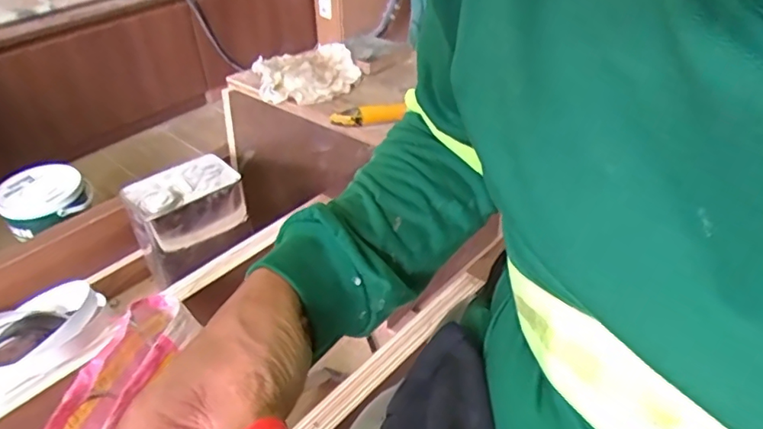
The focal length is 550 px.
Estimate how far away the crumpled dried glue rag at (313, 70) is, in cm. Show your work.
Opposite edges: (259, 92), (362, 72)
Actual size ≈ 16.2 cm
Apparent size = sqrt((362 - 259)^2 + (92 - 72)^2) = 105 px
Depth = focal length * actual size / apparent size = 550 * 16.2 / 105 = 84.9 cm
